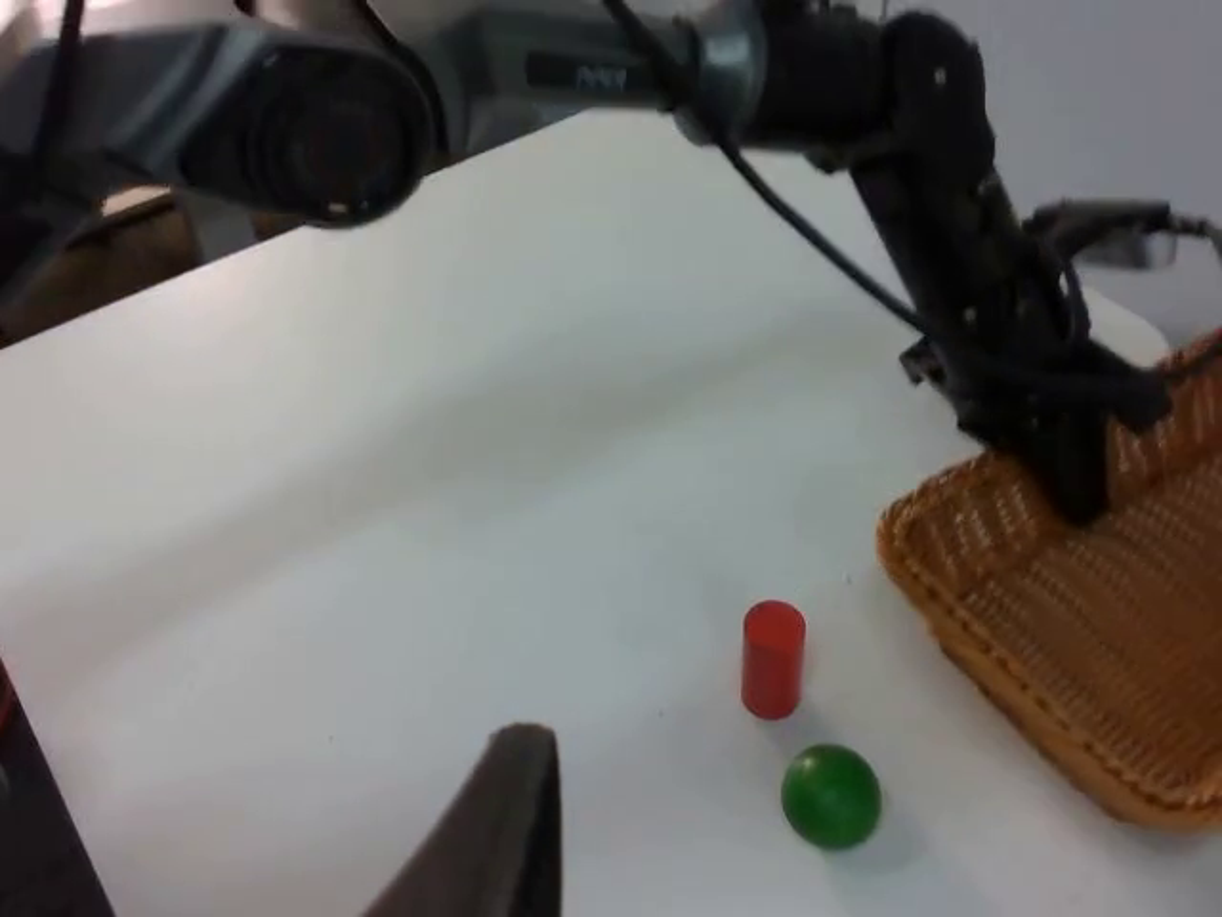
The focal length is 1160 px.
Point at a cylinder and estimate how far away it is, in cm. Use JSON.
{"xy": [774, 625], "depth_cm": 54.4}
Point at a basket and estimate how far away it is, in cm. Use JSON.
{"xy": [1083, 629], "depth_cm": 59.4}
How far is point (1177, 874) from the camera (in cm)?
51.0
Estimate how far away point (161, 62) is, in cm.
36.1
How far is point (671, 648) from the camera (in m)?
0.61
